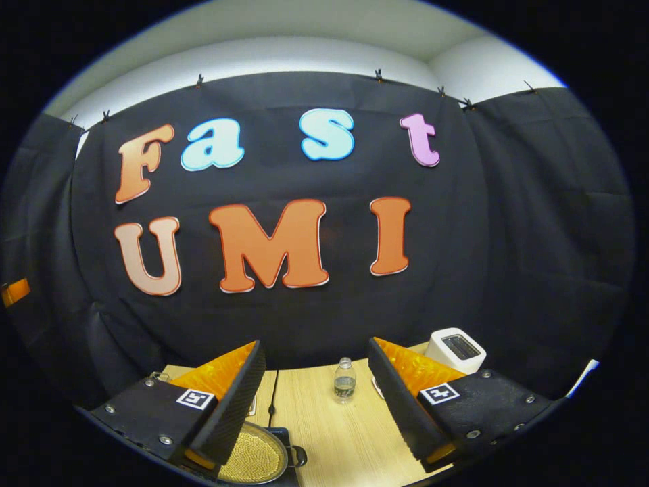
Q1. the depth at pixel (198, 335)? No need to be exact. Spell it out.
A1. sixty-six centimetres

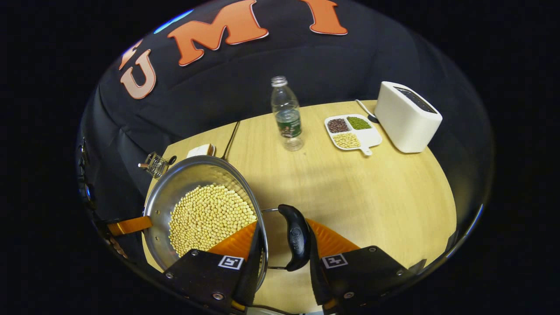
Q2. the depth at pixel (187, 211)? No need to be exact. Spell it out.
A2. twenty centimetres

